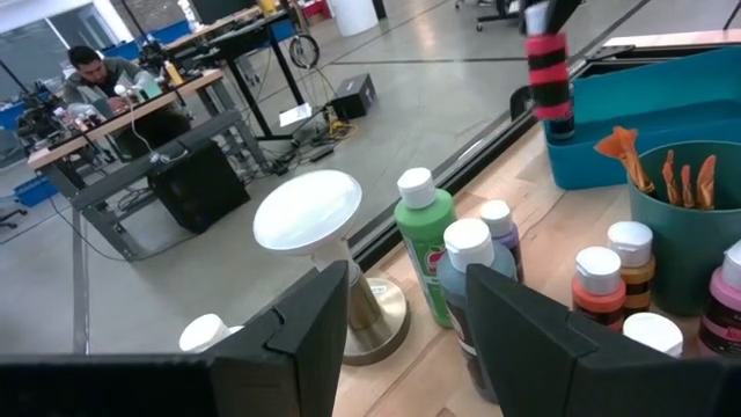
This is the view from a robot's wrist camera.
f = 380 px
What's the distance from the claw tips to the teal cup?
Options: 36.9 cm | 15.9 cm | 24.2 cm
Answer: 24.2 cm
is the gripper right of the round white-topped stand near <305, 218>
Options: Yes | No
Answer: Yes
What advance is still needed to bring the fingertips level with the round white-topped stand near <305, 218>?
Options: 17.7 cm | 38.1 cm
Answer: 17.7 cm
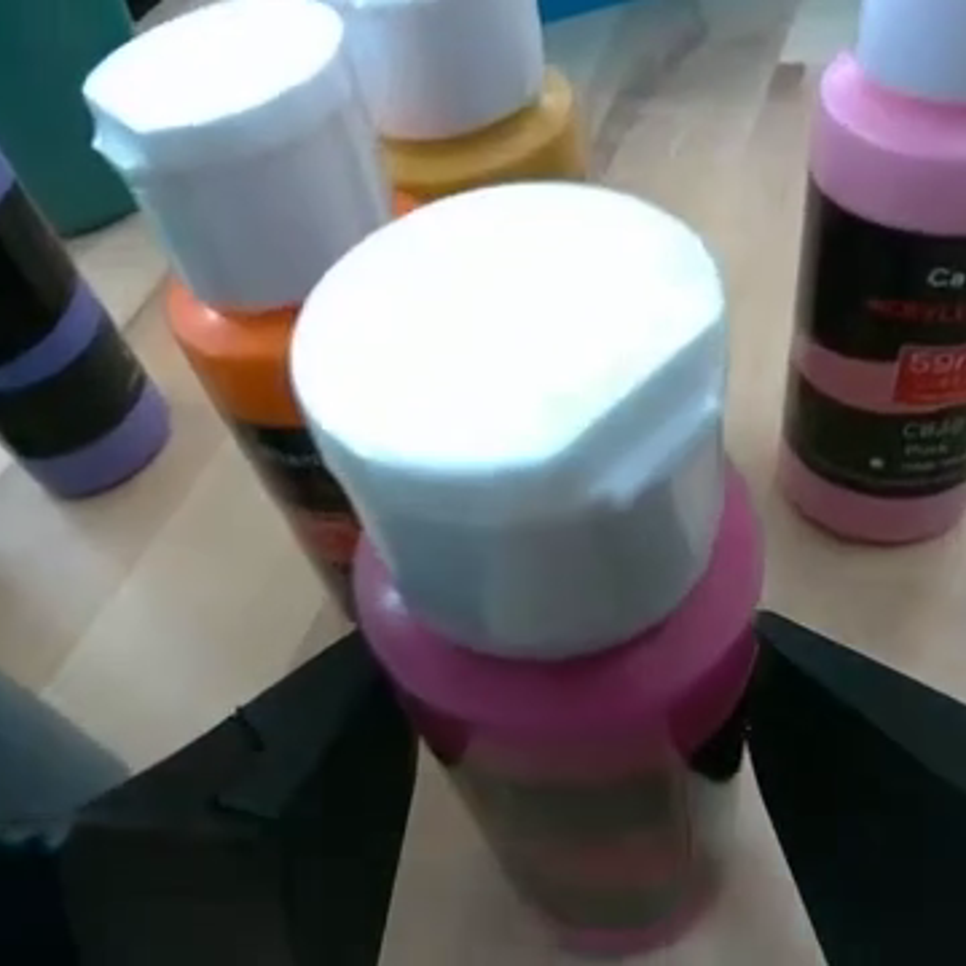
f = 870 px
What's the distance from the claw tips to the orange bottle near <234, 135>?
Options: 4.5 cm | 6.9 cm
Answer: 6.9 cm
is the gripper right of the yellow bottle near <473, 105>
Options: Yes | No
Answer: Yes
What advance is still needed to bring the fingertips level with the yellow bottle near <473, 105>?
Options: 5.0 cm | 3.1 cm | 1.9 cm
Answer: 1.9 cm
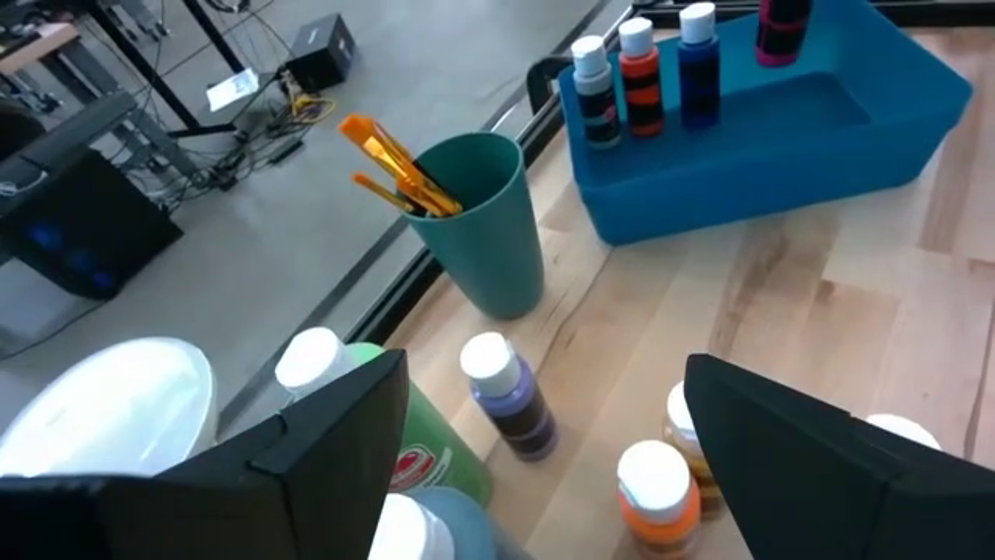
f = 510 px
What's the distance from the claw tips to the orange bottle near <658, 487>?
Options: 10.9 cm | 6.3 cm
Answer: 10.9 cm
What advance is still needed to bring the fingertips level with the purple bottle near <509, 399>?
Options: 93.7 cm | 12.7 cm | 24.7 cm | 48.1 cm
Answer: 12.7 cm
